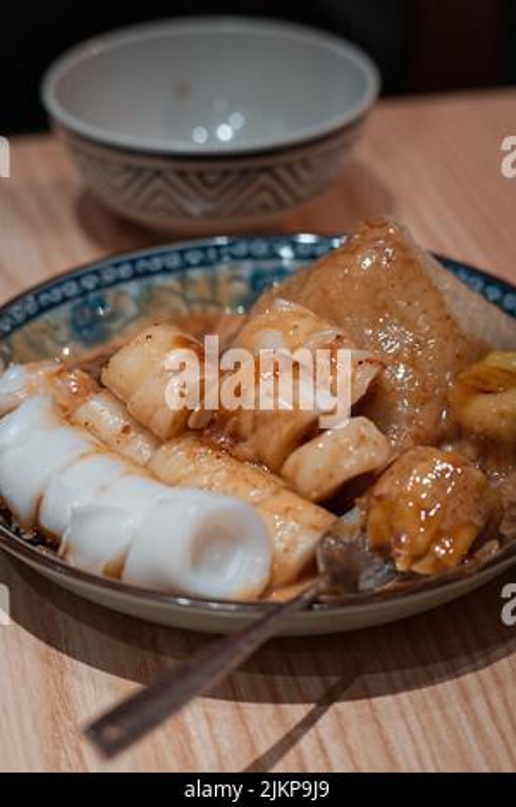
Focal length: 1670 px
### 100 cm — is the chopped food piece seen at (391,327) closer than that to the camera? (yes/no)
Yes

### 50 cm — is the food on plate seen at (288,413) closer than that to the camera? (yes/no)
Yes

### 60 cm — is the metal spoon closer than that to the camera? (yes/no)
Yes

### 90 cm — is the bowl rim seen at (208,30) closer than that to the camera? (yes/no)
Yes

